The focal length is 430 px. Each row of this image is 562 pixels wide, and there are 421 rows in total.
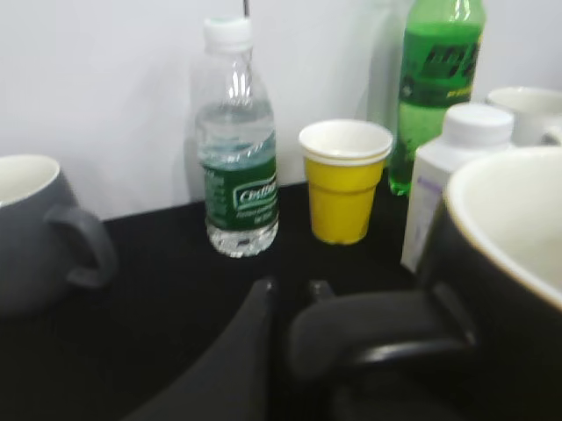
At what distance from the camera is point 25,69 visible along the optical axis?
31.3cm

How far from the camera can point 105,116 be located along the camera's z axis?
13.58 inches

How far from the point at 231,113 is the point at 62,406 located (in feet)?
0.637

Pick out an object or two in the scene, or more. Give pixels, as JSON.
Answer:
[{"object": "black cup", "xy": [509, 289]}]

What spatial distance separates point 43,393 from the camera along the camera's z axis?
0.234 m

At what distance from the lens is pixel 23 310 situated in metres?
0.280

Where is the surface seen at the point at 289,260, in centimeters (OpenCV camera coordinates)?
(0.6, 4.9, 33.1)

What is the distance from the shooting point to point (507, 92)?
1.427 ft

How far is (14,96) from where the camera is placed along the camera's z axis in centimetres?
31.8

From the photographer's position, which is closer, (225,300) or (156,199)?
(225,300)

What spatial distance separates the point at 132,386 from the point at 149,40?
242 mm

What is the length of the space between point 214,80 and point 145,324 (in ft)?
0.540

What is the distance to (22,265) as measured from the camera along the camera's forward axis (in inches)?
10.52

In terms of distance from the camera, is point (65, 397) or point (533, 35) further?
point (533, 35)

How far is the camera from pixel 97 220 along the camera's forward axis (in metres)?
0.270

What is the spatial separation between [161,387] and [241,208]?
0.420ft

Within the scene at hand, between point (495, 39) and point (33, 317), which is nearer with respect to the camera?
point (33, 317)

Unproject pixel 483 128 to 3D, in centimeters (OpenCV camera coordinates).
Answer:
(11.9, -4.0, 25.6)
